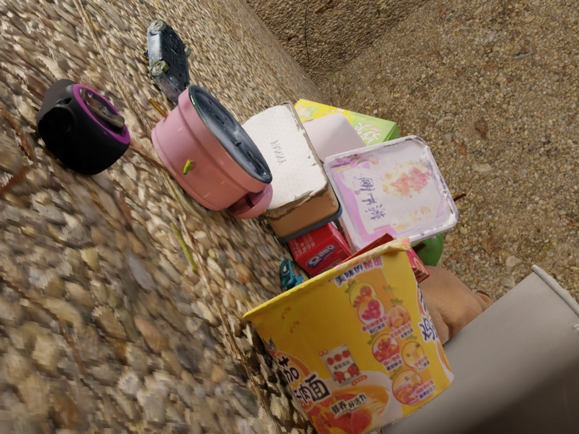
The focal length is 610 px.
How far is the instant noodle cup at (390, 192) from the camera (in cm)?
79.0
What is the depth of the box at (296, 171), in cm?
71.3
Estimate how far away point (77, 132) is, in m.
0.37
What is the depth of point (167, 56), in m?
0.69
